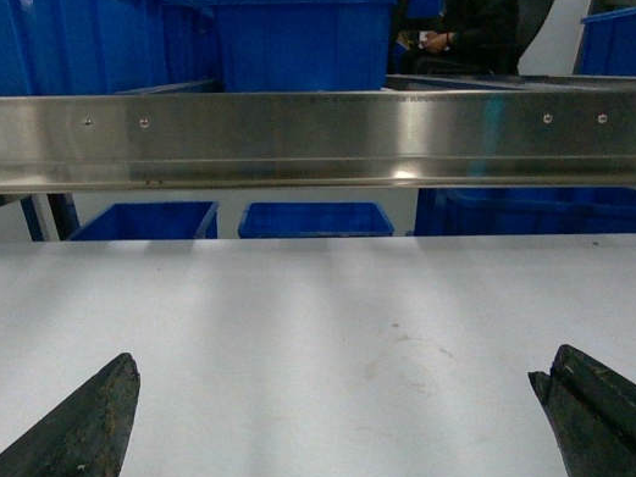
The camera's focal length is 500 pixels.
If I'm looking through this camera, how far away is point (634, 314)? Round it. Use a full sentence. Answer: Point (634, 314) sits 19in from the camera.
If I'm looking through this camera, how far away is the white tabletop located at (303, 322)? Round it. Use a full sentence. Answer: The white tabletop located at (303, 322) sits 18in from the camera.
If I'm looking through this camera, how far away is point (631, 50)? Round it. Use a full sentence. Answer: Point (631, 50) sits 45in from the camera.
If I'm looking through this camera, how far away is point (49, 427)? Round it. Use a full sentence. Answer: Point (49, 427) sits 3in from the camera.
If I'm looking through this camera, how far away is point (138, 46)? Round it. Use a full sentence. Answer: Point (138, 46) sits 29in from the camera.
